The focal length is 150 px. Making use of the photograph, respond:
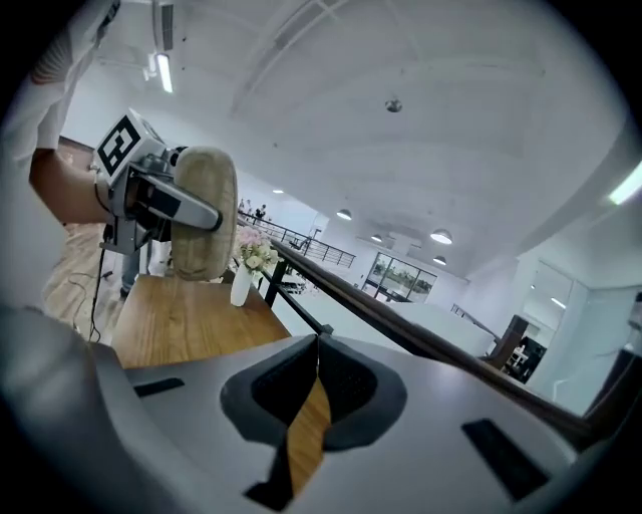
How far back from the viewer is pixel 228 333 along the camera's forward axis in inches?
17.24

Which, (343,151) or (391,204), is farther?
(391,204)

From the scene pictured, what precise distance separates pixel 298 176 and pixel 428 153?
11.309ft

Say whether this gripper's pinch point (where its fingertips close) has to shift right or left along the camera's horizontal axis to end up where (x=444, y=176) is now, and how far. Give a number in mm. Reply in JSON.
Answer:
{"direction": "right", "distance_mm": 2530}

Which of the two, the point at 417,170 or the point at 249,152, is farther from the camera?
the point at 249,152

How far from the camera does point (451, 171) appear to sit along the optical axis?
2114 mm

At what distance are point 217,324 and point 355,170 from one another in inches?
174.67

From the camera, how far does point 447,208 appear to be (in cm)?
310.4

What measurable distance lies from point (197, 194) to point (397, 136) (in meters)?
3.280

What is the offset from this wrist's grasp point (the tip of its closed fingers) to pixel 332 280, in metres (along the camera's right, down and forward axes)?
(0.054, 0.027, 0.466)

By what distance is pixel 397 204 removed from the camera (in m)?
4.289

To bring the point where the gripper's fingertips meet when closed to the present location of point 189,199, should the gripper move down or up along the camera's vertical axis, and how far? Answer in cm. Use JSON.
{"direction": "up", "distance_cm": 11.3}

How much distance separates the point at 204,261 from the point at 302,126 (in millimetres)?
4008

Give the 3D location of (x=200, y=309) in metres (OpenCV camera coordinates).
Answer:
(-0.452, 0.189, 0.471)

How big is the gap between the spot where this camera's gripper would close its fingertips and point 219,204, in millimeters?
160

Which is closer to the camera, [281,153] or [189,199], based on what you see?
[189,199]

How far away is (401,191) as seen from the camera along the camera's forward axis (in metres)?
3.603

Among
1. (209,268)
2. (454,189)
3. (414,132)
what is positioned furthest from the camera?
(454,189)

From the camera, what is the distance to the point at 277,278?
0.862 metres

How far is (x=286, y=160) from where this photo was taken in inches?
146.70

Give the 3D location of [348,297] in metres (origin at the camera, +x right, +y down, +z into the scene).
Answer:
(0.098, 0.131, 0.510)

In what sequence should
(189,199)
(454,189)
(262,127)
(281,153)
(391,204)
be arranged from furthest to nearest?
(391,204)
(281,153)
(262,127)
(454,189)
(189,199)

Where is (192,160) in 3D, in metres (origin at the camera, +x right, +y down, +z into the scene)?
(-0.141, -0.109, 0.119)

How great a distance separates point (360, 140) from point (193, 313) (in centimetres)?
369.0

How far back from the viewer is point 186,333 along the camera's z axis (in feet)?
1.134

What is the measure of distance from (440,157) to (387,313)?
322.5cm

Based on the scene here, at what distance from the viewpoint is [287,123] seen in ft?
9.137
